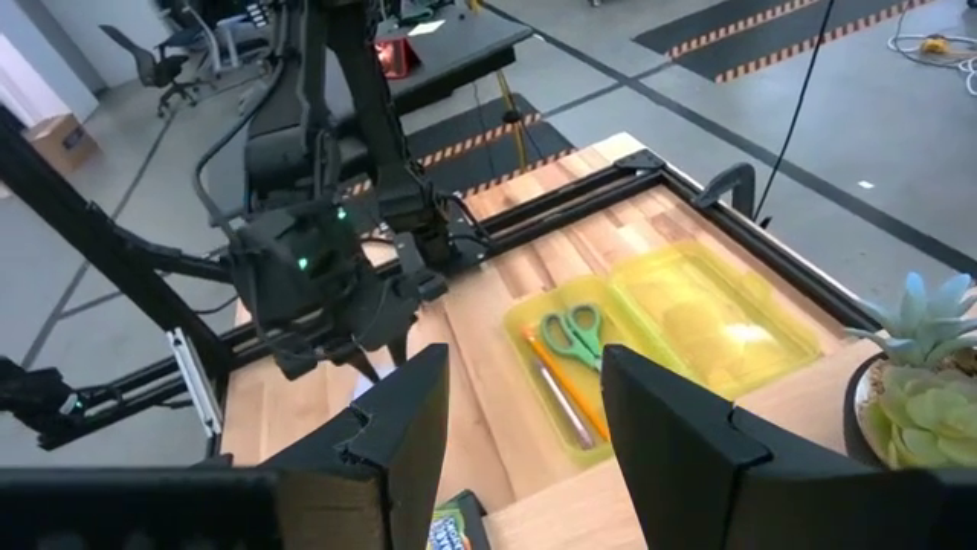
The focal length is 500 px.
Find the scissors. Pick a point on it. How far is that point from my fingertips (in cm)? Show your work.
Where the fingertips would meet: at (532, 362), depth ~ 10.9 cm
Scissors: at (568, 329), depth ~ 60.5 cm
Ahead = object depth - fingertip depth = 60.5 - 10.9 = 49.6 cm
Right of the fingertips ~ 9.2 cm
Down from the fingertips ~ 4.4 cm
Total distance = sqrt(ahead**2 + right**2 + down**2) = sqrt(49.6**2 + 9.2**2 + 4.4**2) = 50.6 cm
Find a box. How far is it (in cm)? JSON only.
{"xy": [58, 138], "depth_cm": 437.6}
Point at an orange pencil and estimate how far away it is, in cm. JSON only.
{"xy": [541, 350], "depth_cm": 59.7}
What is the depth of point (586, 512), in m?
0.318
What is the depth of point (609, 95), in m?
2.917
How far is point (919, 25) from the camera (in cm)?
259.1
